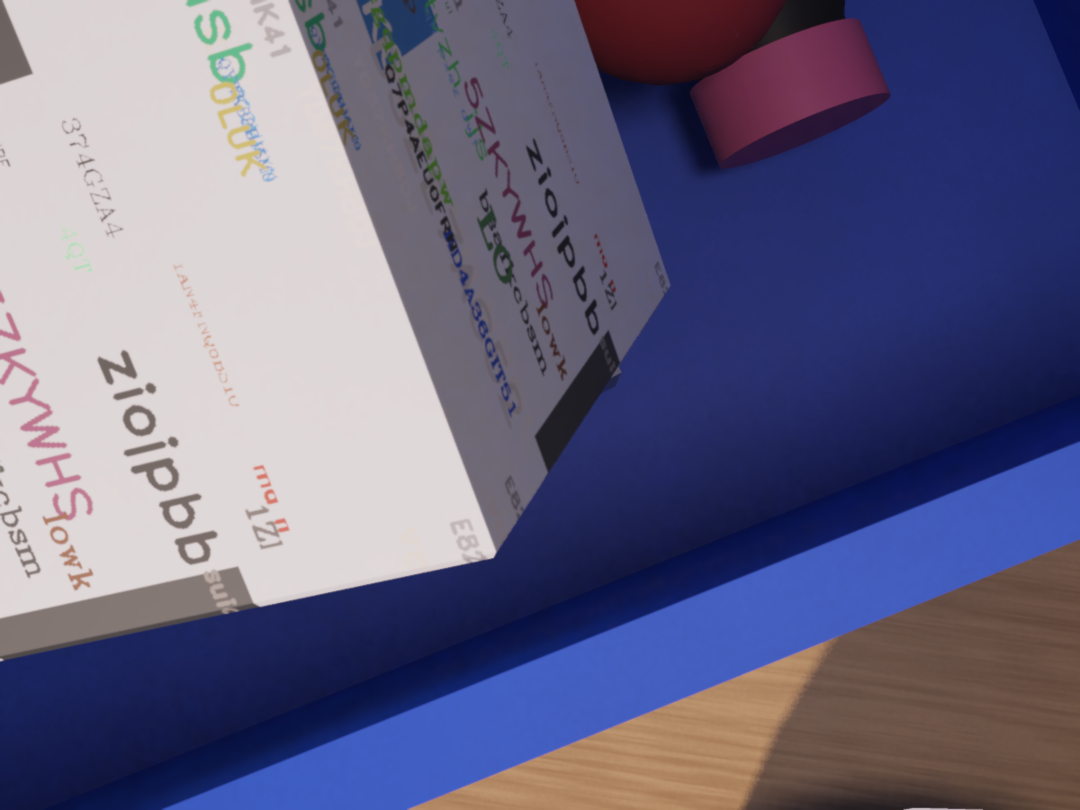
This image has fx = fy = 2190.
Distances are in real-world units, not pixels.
range pixel (x=14, y=715) to pixel (x=650, y=215): 14.0 cm
further back: pixel (x=650, y=215) or pixel (x=20, y=407): Pixel (x=650, y=215)
lens-to-pixel (x=14, y=715) distance: 37.7 cm
distance from camera to pixel (x=683, y=89): 38.5 cm
depth to pixel (x=496, y=765): 21.1 cm
d(pixel (x=455, y=169), pixel (x=961, y=297)): 19.7 cm
